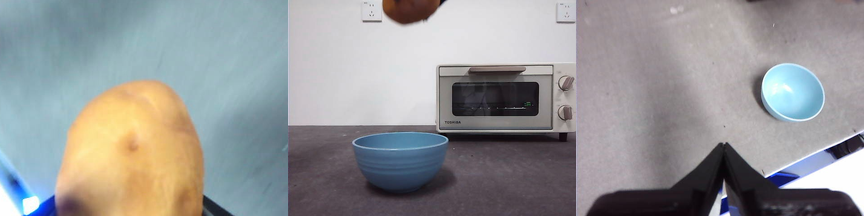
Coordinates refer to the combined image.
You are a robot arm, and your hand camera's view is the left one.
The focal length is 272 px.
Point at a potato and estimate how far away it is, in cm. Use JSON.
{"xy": [131, 185], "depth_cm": 8.6}
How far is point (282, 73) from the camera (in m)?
0.35
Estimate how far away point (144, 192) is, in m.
0.09
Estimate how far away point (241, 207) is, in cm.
34.3
